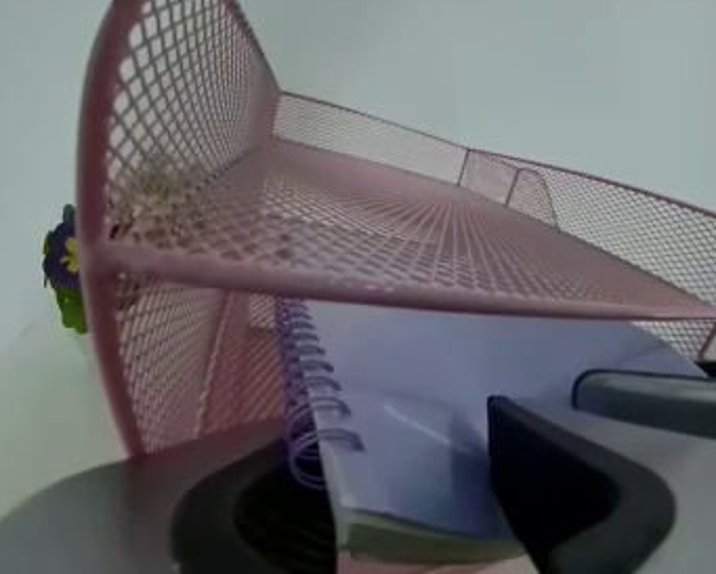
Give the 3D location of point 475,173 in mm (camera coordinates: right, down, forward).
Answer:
(143, -140, 355)

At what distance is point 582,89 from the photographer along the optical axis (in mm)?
488

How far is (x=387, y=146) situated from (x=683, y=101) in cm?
98.6

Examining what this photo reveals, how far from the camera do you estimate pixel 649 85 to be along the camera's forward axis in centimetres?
49.1

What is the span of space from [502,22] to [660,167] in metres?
0.655

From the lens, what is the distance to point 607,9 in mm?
399

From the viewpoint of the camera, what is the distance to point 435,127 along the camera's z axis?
497 millimetres

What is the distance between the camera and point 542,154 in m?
0.548

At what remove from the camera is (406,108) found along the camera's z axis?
476mm

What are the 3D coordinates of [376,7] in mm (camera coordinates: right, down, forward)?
(11, -437, 389)

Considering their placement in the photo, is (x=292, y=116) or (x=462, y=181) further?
(x=462, y=181)

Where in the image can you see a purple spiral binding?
(307, 400)

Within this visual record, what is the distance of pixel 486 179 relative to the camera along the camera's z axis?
0.354m

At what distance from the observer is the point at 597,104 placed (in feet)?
1.663

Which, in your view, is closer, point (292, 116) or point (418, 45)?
point (292, 116)

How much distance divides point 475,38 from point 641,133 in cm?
54.6

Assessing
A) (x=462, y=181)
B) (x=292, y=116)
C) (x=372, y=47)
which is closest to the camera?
(x=292, y=116)

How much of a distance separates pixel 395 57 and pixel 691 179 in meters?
1.062
